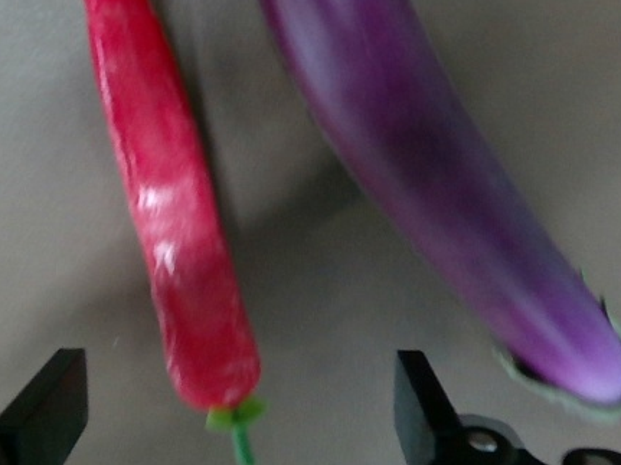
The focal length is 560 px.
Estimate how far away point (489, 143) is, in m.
0.196
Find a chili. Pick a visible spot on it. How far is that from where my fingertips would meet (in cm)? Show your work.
Where the fingertips would meet: at (241, 365), depth: about 16.4 cm
Chili: at (157, 149), depth: about 15.5 cm
Forward = object depth - fingertip depth = 15.5 - 16.4 = -0.9 cm
Right of the fingertips: about -2.3 cm
Down from the fingertips: about -6.4 cm
Straight-line distance = sqrt(forward^2 + right^2 + down^2) = sqrt((-0.9)^2 + (-2.3)^2 + (-6.4)^2) = 6.9 cm
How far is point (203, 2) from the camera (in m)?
0.171
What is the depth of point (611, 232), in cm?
21.2
